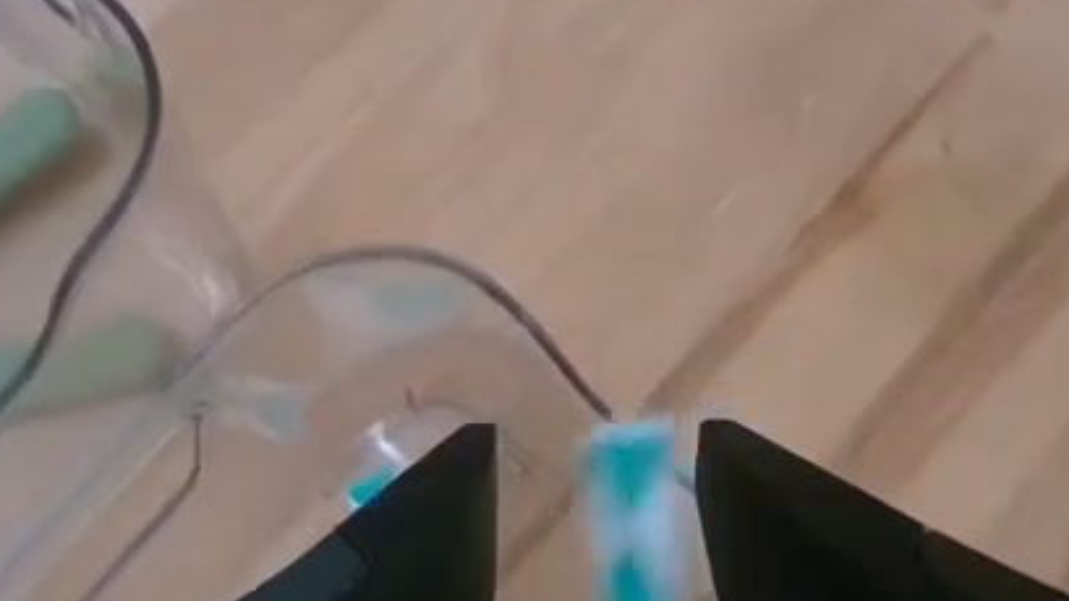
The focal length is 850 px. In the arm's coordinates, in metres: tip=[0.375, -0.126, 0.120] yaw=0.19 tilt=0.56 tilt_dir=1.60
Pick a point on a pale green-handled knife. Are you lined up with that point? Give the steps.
Pale green-handled knife: at (116, 359)
Going straight down, the gripper lands at: (505, 483)
Offset right in the image: about -0.108 m
Offset up in the image: about 0.034 m
Image right, in the arm's axes = (cos(yaw), sin(yaw)) = (cos(0.19), sin(0.19)) = (0.982, 0.189)
Image up, in the arm's axes = (-sin(yaw), cos(yaw)) = (-0.189, 0.982)
Move = offset right * image right + offset up * image up = -0.108 * (0.982, 0.189) + 0.034 * (-0.189, 0.982) = (-0.112, 0.013) m
Target = tip + move = (0.375, -0.126) + (-0.112, 0.013) = (0.263, -0.113) m
Distance to move = sqrt((-0.112)^2 + 0.013^2) = 0.113 m
Lined up (within 0.02 m)? 0.113 >= 0.02, so no
